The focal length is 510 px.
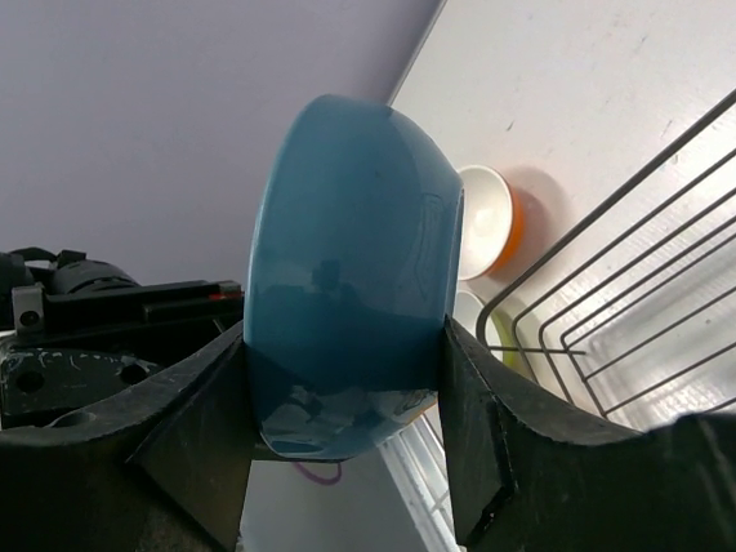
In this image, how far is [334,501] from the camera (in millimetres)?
707

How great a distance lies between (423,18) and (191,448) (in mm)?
752

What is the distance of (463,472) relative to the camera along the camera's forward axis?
0.347 ft

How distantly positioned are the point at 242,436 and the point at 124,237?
0.726 metres

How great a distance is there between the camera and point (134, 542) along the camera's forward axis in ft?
0.233

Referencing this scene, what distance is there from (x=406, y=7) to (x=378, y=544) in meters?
0.710

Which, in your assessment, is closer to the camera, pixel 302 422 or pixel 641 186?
pixel 302 422

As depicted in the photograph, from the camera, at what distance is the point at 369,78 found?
743 millimetres

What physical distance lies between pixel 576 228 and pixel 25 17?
0.606 meters

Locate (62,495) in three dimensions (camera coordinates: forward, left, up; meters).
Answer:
(0.054, 0.033, -0.023)

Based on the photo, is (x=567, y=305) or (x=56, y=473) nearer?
(x=56, y=473)

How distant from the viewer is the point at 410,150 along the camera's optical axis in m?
0.134

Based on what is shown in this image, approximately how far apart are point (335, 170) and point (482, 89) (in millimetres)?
520

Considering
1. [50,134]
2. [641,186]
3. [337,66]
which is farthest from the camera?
[337,66]

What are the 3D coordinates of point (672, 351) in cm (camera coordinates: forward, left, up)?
(38.6, -23.3, -5.8)

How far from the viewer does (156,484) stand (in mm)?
74

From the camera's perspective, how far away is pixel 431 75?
2.169ft

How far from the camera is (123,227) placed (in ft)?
2.447

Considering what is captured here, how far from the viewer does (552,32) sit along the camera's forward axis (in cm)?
51.4

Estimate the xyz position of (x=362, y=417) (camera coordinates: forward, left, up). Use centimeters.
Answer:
(12.8, 0.1, -3.5)

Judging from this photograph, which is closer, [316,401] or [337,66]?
[316,401]

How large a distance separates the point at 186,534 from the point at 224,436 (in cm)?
2.3

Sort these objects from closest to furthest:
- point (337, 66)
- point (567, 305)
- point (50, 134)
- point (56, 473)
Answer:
point (56, 473) < point (567, 305) < point (50, 134) < point (337, 66)
